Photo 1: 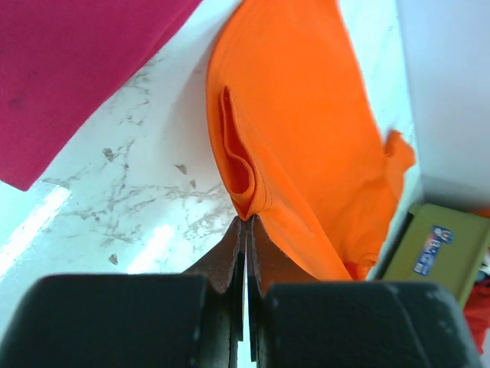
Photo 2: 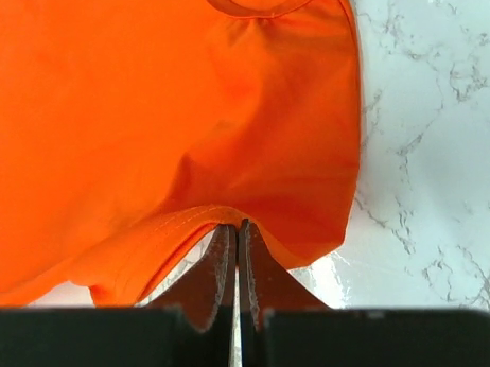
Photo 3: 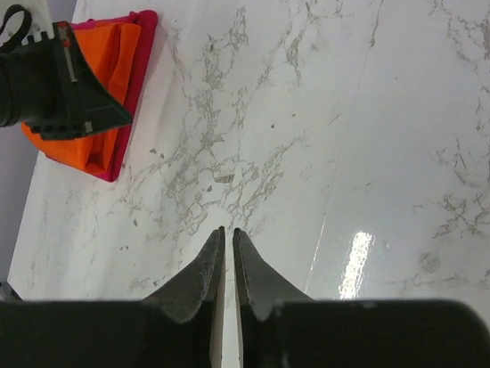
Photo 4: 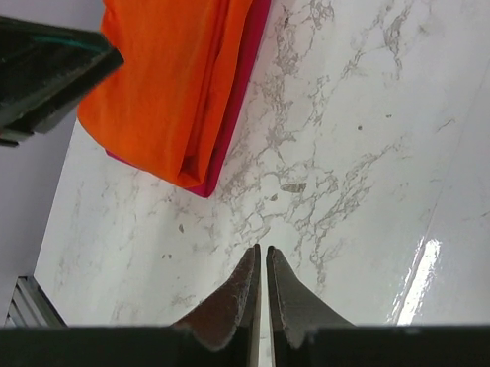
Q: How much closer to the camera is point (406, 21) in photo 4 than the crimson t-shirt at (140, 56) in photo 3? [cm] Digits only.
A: 17.8
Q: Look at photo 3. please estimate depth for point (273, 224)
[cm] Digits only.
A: 30.8
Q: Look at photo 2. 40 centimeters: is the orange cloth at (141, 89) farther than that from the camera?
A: No
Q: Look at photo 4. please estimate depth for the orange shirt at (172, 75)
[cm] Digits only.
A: 37.1
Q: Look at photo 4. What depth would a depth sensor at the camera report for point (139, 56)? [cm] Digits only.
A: 43.5
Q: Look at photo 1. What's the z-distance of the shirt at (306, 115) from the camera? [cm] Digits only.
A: 35.7
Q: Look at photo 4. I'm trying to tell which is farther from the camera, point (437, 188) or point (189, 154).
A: point (189, 154)
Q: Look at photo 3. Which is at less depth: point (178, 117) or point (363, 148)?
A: point (363, 148)
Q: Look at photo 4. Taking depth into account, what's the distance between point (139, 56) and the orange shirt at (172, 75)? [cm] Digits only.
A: 8.8
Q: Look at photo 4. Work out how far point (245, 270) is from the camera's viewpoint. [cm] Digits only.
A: 11.6
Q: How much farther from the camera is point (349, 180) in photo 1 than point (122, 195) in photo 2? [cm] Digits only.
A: 12.9
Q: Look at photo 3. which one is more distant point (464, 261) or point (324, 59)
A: point (324, 59)
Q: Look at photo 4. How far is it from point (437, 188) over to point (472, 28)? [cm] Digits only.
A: 10.4
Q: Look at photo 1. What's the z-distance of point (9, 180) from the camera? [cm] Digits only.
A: 16.8
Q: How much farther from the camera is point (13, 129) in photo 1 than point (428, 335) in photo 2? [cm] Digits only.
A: 12.5
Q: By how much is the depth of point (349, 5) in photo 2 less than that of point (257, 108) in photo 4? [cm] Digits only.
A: 11.3
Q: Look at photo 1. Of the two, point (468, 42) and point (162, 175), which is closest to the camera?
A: point (162, 175)
